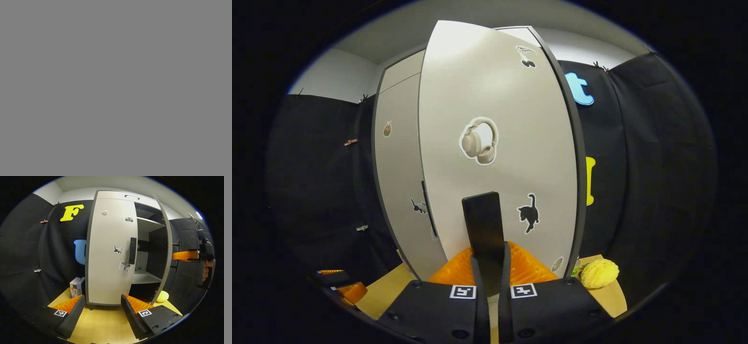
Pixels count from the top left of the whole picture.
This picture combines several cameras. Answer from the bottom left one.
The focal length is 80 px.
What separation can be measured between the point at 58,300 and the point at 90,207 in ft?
4.120

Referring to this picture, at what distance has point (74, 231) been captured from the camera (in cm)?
72.3

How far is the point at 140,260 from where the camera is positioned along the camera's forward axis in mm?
680

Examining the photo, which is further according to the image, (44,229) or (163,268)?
(44,229)

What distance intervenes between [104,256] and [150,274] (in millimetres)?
476

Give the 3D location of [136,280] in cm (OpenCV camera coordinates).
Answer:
(16.6, 15.2, 45.5)

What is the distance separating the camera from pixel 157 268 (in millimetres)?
528

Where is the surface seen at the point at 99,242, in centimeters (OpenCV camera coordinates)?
(-6.3, -10.1, 37.1)

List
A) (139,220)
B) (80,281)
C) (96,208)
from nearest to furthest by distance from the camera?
1. (96,208)
2. (139,220)
3. (80,281)

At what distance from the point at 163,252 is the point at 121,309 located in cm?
61.9

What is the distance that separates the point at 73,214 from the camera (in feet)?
2.218

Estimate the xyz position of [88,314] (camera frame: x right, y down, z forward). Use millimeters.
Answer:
(-164, 489, 416)

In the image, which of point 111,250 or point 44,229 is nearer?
point 111,250

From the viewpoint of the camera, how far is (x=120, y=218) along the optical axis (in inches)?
14.10

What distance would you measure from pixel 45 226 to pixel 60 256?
510 millimetres

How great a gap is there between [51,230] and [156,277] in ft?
3.975

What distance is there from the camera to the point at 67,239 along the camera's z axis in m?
0.721

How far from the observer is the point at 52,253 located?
0.682 metres

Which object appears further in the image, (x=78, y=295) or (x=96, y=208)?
(x=78, y=295)

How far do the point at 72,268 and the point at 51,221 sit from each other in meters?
0.769

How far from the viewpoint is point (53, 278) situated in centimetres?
72.6

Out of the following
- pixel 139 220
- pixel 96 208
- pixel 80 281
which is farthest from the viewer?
pixel 80 281

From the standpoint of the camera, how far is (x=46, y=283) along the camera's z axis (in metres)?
0.638
